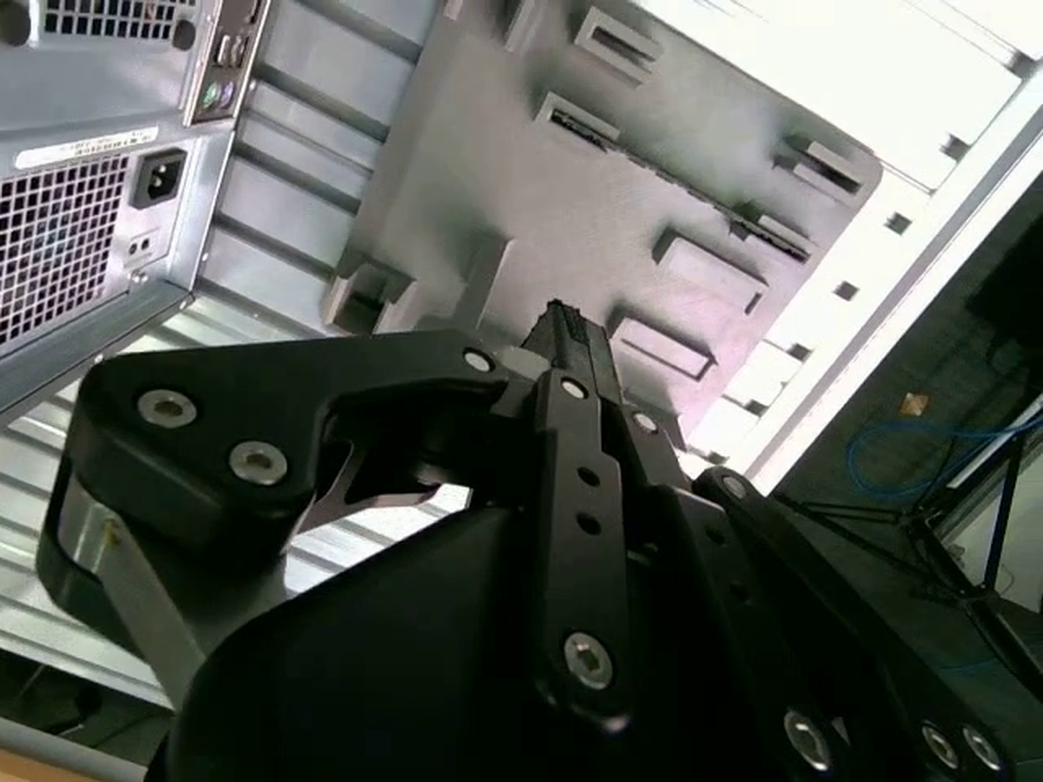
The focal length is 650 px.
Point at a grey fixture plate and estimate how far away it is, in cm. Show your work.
Location: (476, 166)
Endpoints: (396, 123), (799, 287)
Apparent size = sqrt((799 - 396)^2 + (287 - 123)^2) = 435 px
True size: about 21.6 cm
Distance from the camera = focal length * true size / apparent size = 650 * 21.6 / 435 = 32.3 cm
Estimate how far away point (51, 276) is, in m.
0.25
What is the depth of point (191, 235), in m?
0.33
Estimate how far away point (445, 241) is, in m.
0.33
